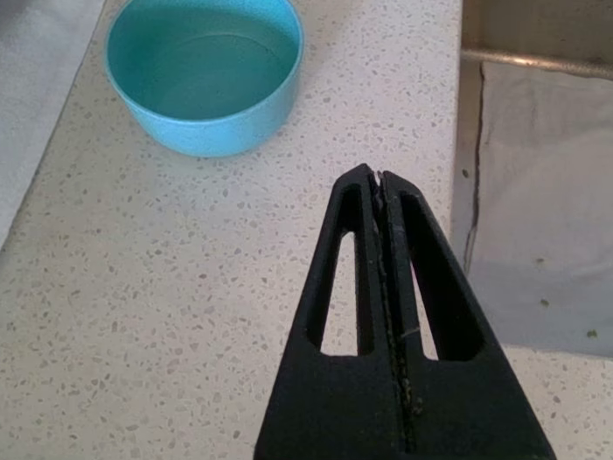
Query: In this picture, how far from the camera is the surface at x=259, y=24? Measure in cm. Digits only.
Result: 34.2
Query: From the camera, how far is the surface at x=373, y=156? Measure in cm. Digits only.
Result: 33.8
Query: Distance from camera to the surface at x=523, y=315 minus distance to the surface at x=90, y=141: what is it? Measure in cm. Digits only.
Result: 15.1
Query: How far does the camera sit from the surface at x=402, y=110? Measure in cm. Digits only.
Result: 35.2
Query: Is the surface at x=158, y=342 set back farther from the camera than the surface at x=428, y=47?
Result: No.
